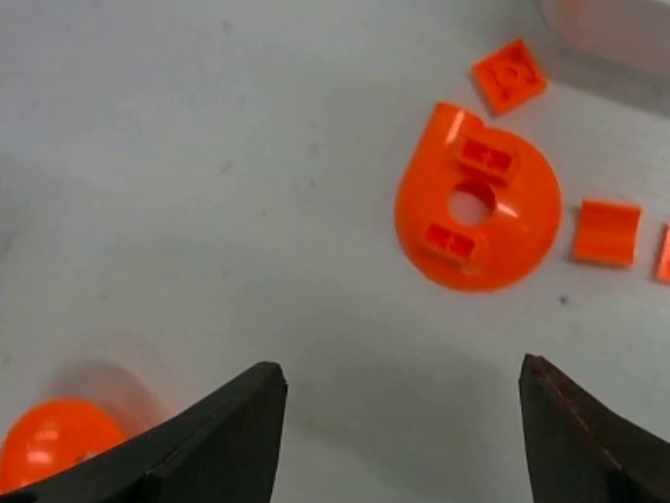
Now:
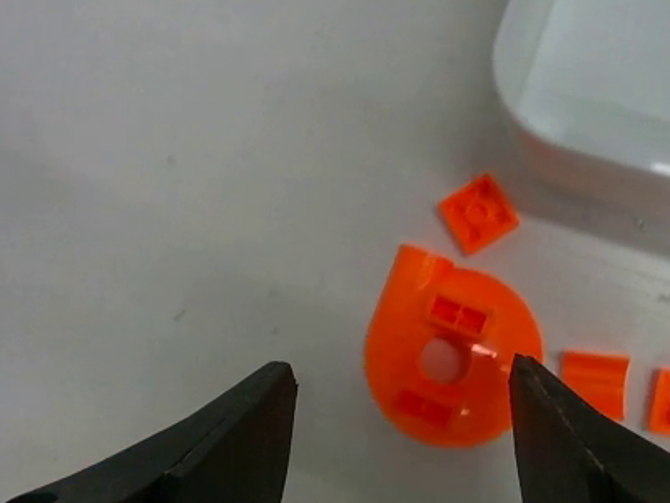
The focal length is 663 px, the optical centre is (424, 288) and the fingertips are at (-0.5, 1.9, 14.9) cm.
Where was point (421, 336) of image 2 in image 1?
[451, 177]
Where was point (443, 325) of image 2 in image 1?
[472, 165]
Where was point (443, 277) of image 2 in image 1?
[474, 130]
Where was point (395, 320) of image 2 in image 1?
[427, 164]
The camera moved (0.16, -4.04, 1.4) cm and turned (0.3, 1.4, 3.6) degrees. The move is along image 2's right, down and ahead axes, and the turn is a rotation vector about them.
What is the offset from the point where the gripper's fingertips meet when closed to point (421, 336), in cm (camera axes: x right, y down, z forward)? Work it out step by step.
In image 1: (451, 177)
Lens distortion: small
With the camera's turn undone = (451, 177) rotated by (-0.3, -1.4, -3.6) degrees = (428, 180)
Disparity in y = 180 - 336 = -156 px
Pixels from centre = 180 - 288 = -108 px
Depth = (focal length · move down - pixels from centre · move ahead) / disparity = (663 · (-4.04) - (-108) · 1.4) / (-156) = (-2678.52 - (-151.2)) / (-156) = -2527.32 / (-156) = 16.2 cm
Right of the camera = (x - centre x) · depth / focal length = (421 - 424) · 16.2 / 663 = -0.1 cm
Down from the camera = (y - centre y) · depth / focal length = (336 - 288) · 16.2 / 663 = 1.2 cm
Offset = (right, down, depth) - fingertips = (-0.1, 1.2, 16.2) - (-0.5, 1.9, 14.9) = (0.4, -0.7, 1.3) cm
Between the fingers? maybe
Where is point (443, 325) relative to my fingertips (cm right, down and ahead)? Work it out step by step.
In image 1: (472, 165)
Lens distortion: small
With the camera's turn undone = (472, 165) rotated by (-0.3, -1.4, -3.6) degrees = (448, 166)
Disparity in y = 166 - 325 = -159 px
Pixels from centre = 166 - 288 = -122 px
Depth = (focal length · move down - pixels from centre · move ahead) / disparity = (663 · (-4.04) - (-122) · 1.4) / (-159) = (-2678.52 - (-170.8)) / (-159) = -2507.72 / (-159) = 15.8 cm
Right of the camera = (x - centre x) · depth / focal length = (443 - 424) · 15.8 / 663 = 0.5 cm
Down from the camera = (y - centre y) · depth / focal length = (325 - 288) · 15.8 / 663 = 0.9 cm
Offset = (right, down, depth) - fingertips = (0.5, 0.9, 15.8) - (-0.5, 1.9, 14.9) = (1.0, -1.0, 0.9) cm
Between the fingers? maybe
